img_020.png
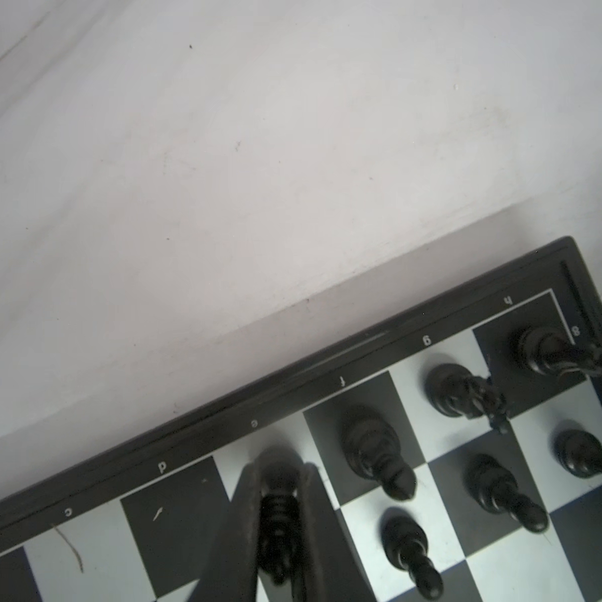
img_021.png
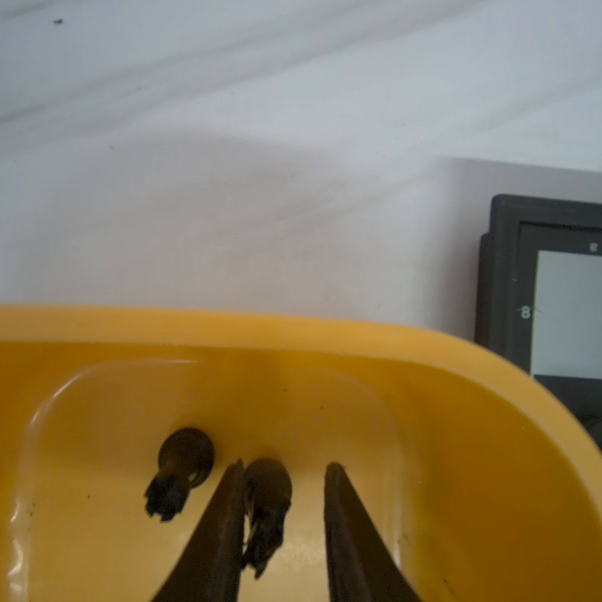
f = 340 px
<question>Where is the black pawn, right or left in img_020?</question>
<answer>Right.</answer>
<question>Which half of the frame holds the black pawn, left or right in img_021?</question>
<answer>Left.</answer>
